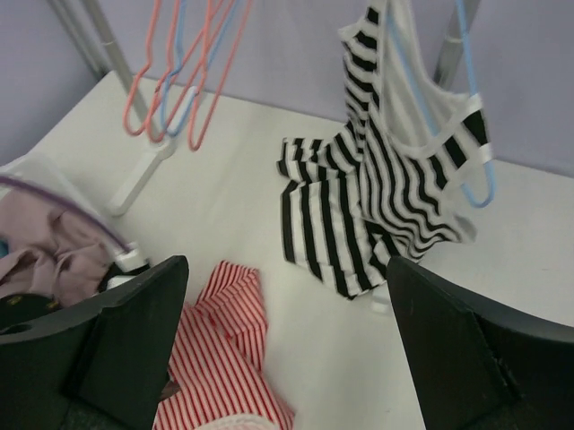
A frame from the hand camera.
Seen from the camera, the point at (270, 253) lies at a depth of 61.6 centimeters.
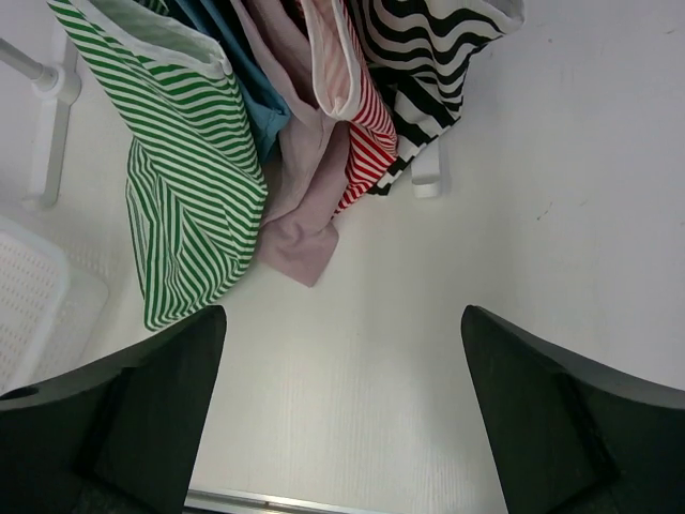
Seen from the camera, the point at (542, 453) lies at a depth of 9.1 centimeters.
